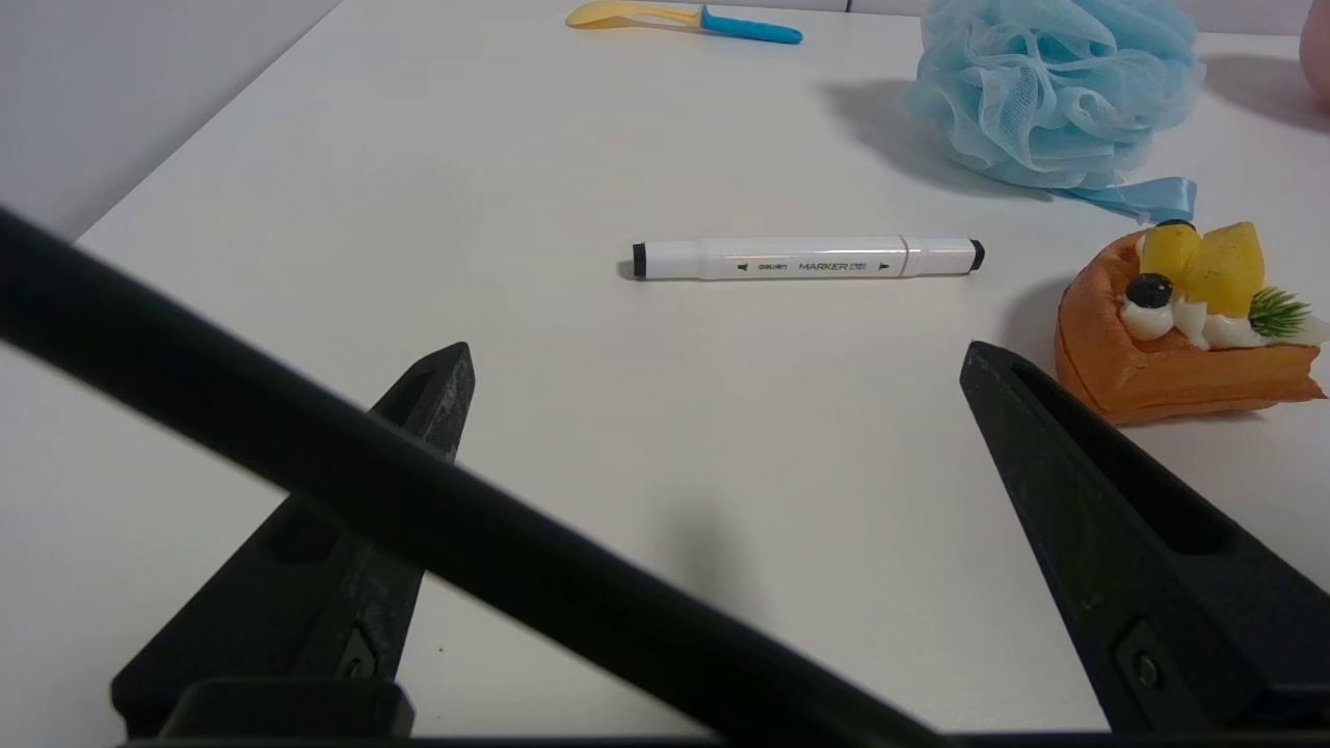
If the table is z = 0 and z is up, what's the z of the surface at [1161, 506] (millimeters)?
104 mm
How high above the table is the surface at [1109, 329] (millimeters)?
33 mm
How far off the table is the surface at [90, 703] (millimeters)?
0 mm
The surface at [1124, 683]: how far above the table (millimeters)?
90 mm
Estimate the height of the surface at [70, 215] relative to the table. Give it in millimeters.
0 mm
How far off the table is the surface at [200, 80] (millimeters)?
15 mm
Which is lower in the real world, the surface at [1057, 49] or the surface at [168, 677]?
The surface at [1057, 49]
